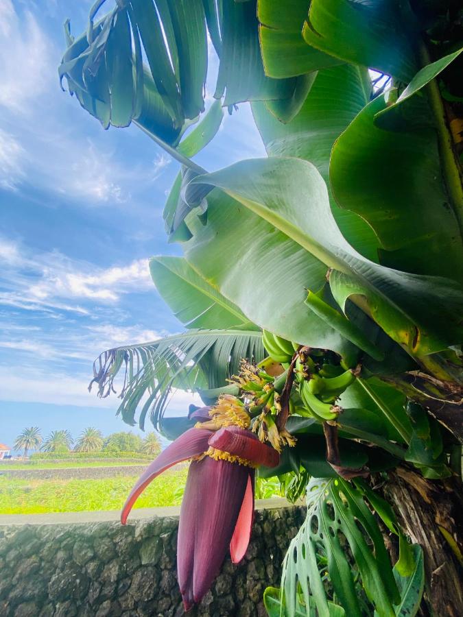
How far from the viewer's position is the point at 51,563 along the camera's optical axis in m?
1.22

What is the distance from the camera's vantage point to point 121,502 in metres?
2.10

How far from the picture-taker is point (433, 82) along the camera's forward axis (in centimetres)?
40

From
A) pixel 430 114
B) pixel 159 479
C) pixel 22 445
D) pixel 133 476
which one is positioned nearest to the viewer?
pixel 430 114

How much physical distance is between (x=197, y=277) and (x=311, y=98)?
69 cm

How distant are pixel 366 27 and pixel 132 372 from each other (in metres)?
0.98

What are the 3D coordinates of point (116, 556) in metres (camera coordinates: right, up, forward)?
(-0.44, -0.95, 1.31)

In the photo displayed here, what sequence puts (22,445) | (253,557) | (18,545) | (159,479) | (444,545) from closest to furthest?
(444,545) < (18,545) < (253,557) < (159,479) < (22,445)

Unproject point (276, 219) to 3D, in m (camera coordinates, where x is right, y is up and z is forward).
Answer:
(0.07, 0.13, 0.50)

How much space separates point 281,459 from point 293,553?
254 millimetres

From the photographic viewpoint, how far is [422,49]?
45 cm

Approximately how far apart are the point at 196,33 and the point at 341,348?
1.73 feet

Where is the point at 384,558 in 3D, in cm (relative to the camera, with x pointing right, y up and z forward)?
(31, -50, 69)

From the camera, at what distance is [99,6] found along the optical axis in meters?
0.47

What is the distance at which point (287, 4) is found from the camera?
44cm

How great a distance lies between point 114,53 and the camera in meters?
0.53

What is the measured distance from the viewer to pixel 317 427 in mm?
821

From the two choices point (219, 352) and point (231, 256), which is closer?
point (231, 256)

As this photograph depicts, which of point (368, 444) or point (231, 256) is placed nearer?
point (231, 256)

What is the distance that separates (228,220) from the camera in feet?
1.90

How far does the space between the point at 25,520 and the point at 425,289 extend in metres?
1.56

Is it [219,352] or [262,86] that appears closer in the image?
[262,86]

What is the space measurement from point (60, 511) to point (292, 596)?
4.02 feet
